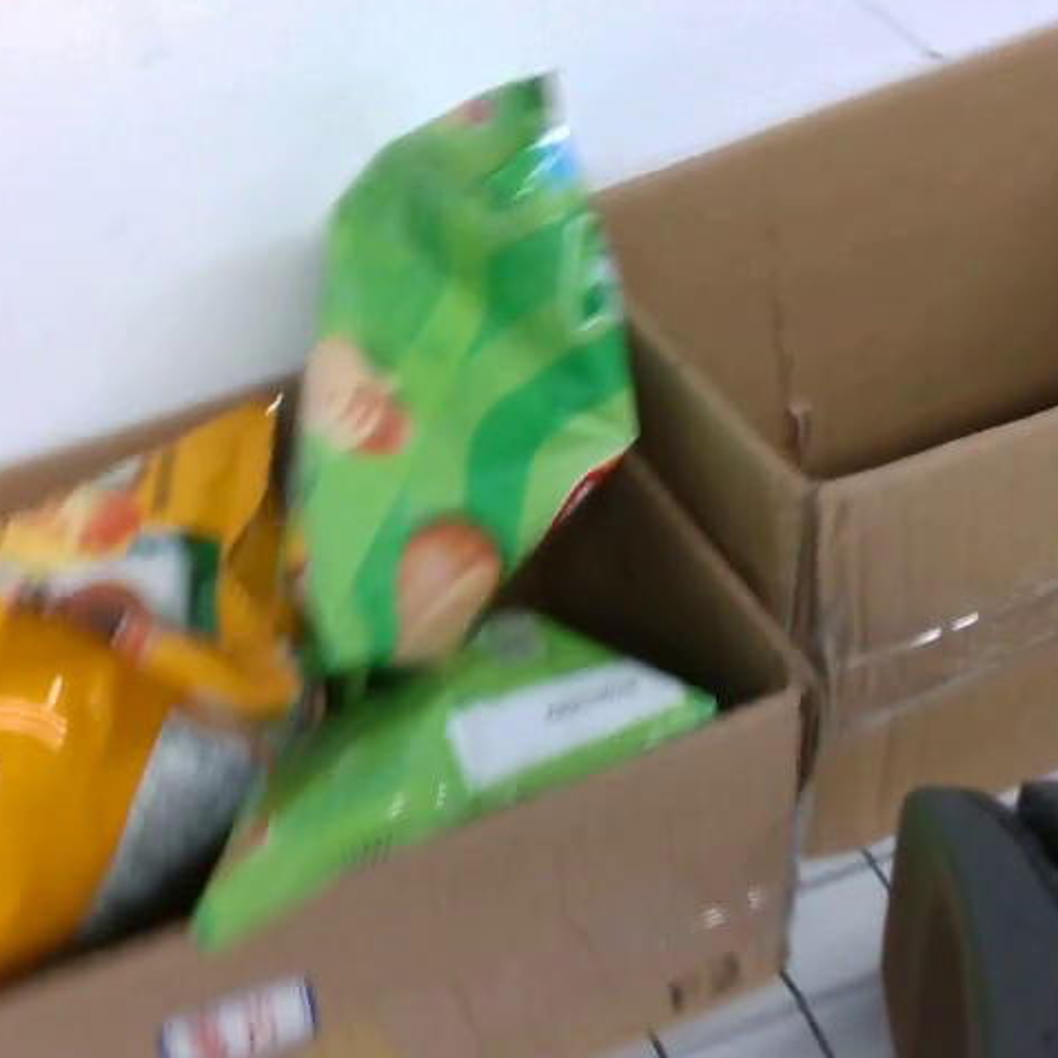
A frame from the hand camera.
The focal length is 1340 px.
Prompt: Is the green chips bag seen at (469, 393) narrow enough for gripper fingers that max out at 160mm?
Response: Yes.

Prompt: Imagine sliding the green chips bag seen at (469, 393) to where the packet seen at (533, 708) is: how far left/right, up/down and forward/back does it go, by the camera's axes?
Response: Right by 17mm, then down by 84mm, then back by 21mm.

